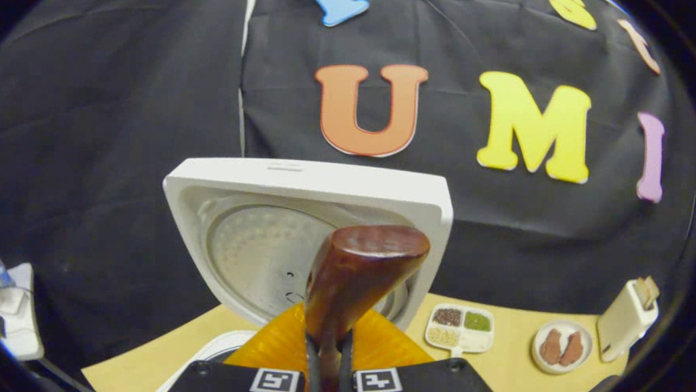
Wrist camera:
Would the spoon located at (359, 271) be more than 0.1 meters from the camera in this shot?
no
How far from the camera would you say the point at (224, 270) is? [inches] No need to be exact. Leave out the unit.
9
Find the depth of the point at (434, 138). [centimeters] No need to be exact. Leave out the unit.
63
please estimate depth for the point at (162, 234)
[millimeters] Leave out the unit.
819
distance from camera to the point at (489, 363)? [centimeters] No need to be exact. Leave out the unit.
34
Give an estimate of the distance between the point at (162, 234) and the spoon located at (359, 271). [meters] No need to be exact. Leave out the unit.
1.07
